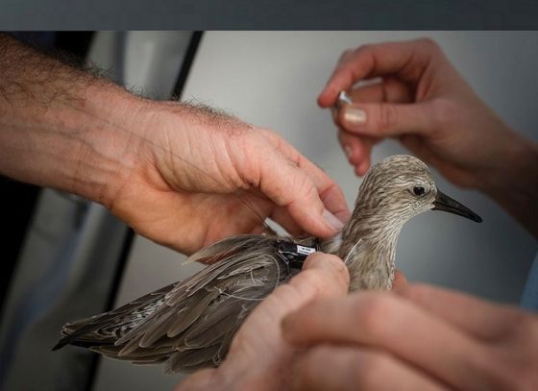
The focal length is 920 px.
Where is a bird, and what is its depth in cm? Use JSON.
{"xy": [257, 273], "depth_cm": 51.3}
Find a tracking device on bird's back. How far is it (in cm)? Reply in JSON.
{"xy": [295, 253], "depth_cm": 51.1}
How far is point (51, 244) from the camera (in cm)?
54.1
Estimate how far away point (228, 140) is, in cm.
52.2
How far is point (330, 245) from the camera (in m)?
0.531
